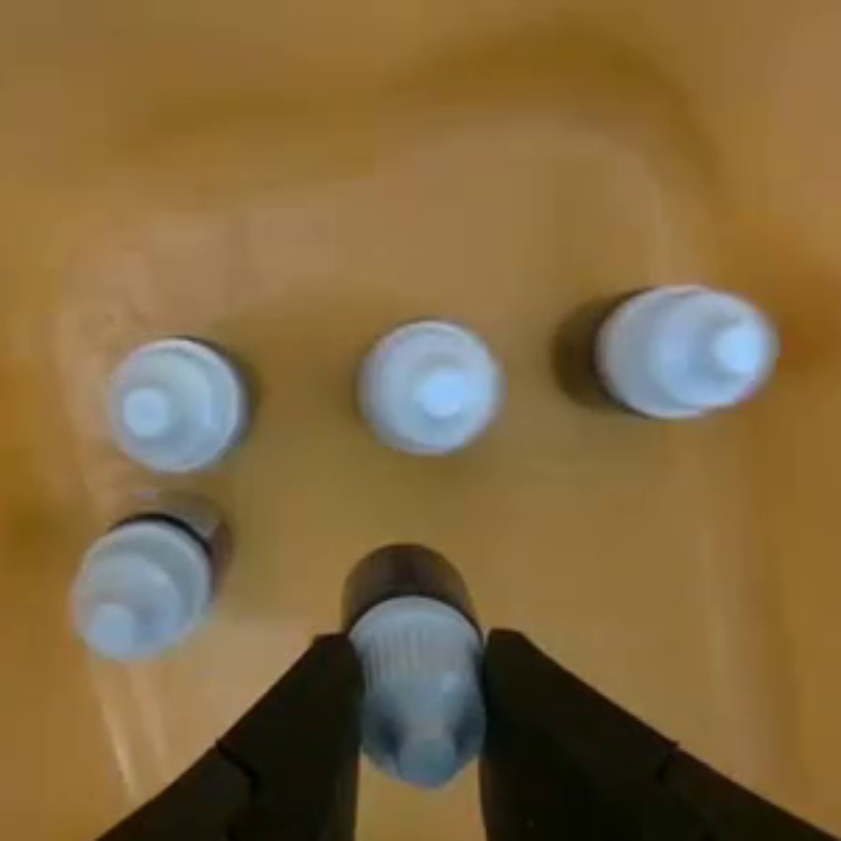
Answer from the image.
* **breadth of the white cap seen at (431,381):** 1.9 cm
* **width of the white-capped bottle seen at (685,339):** 1.8 cm
* **the white cap seen at (431,381) depth estimate:** 11.5 cm
* **camera-to-white-capped bottle seen at (685,339) distance:** 11.7 cm
